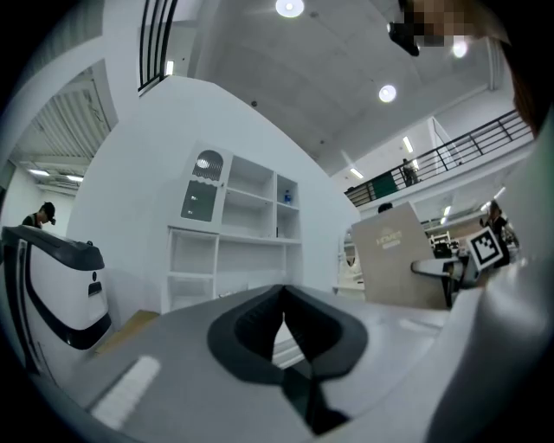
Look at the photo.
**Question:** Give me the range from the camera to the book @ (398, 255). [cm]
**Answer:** 23.5 centimetres

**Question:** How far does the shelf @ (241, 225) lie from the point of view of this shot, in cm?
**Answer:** 112.4 centimetres

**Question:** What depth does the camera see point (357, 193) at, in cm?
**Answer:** 431.0 centimetres

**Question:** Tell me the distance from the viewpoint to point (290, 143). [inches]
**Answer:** 75.6 inches

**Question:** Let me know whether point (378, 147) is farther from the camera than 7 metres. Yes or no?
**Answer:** no

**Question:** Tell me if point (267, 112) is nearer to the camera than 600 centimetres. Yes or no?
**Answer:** yes

